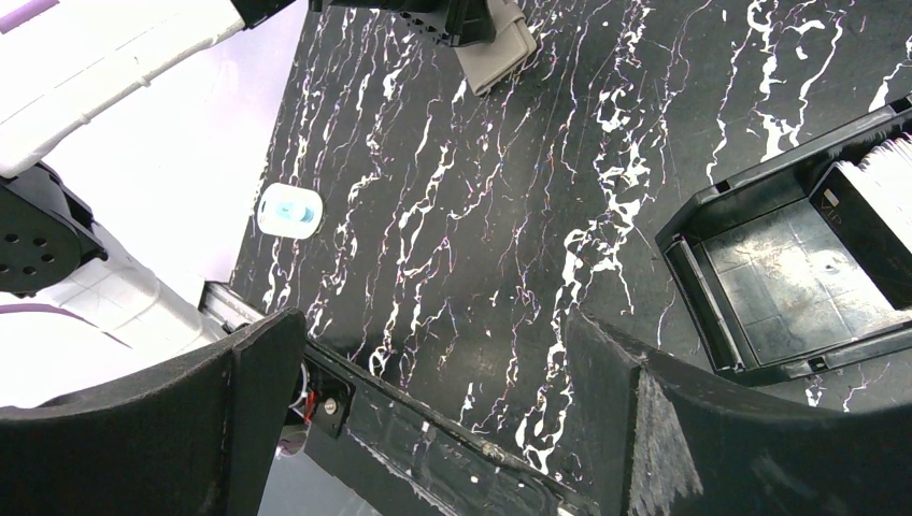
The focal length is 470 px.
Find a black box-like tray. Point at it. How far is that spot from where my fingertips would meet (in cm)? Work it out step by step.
Where the fingertips would meet: at (432, 318), depth: about 14.9 cm
Black box-like tray: at (793, 314), depth: about 31.7 cm
Ahead = object depth - fingertip depth = 31.7 - 14.9 = 16.8 cm
Right of the fingertips: about 23.9 cm
Down from the fingertips: about 1.8 cm
Distance = sqrt(ahead^2 + right^2 + down^2) = sqrt(16.8^2 + 23.9^2 + 1.8^2) = 29.3 cm
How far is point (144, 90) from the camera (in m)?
0.660
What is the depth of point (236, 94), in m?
0.751
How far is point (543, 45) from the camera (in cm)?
47.7
